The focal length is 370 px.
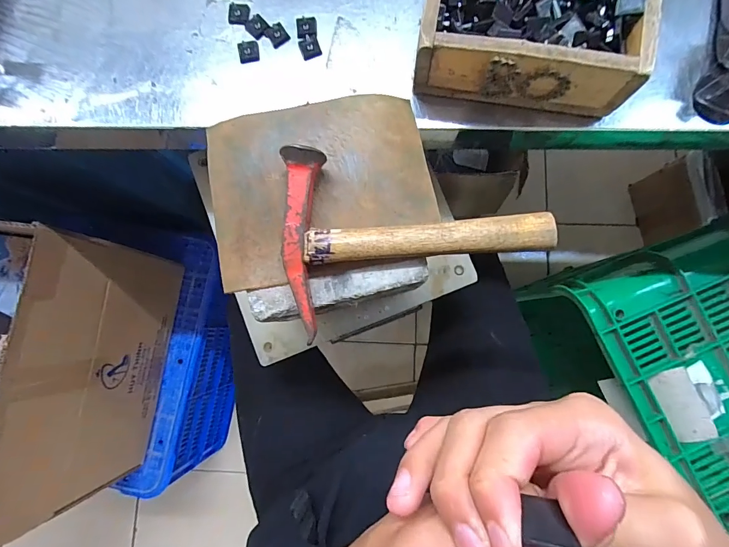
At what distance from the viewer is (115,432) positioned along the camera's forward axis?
0.682m

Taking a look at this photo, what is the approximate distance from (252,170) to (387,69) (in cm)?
16.7

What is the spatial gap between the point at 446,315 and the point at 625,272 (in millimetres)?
289

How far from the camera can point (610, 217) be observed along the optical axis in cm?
118.5

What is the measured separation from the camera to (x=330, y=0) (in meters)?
0.367

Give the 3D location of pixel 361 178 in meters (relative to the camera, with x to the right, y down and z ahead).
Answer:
(-0.002, -0.079, 0.305)

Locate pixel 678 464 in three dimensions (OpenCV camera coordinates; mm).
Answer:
(421, 256, 490)

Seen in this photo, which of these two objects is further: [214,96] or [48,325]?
[48,325]

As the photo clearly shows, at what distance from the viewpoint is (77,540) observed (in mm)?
1214

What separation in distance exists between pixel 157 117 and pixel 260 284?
0.206 meters

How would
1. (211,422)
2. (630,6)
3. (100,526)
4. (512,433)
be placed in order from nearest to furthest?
1. (512,433)
2. (630,6)
3. (211,422)
4. (100,526)

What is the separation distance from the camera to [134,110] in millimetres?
359

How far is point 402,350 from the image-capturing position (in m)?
1.087

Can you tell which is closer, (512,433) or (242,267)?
(512,433)

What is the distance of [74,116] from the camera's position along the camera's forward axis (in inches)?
14.28

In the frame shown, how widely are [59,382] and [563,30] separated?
2.490ft

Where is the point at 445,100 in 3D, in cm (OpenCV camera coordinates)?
(7.7, -16.5, 34.8)

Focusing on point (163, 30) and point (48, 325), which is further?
point (48, 325)

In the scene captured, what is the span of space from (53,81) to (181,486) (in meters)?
1.187

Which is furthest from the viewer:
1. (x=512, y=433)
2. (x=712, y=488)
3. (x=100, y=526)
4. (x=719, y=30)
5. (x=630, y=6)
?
(x=100, y=526)

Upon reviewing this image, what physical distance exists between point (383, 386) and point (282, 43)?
2.986 feet

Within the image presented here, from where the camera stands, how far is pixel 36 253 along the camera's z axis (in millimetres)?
489

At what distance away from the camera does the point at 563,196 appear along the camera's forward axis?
1.255 metres
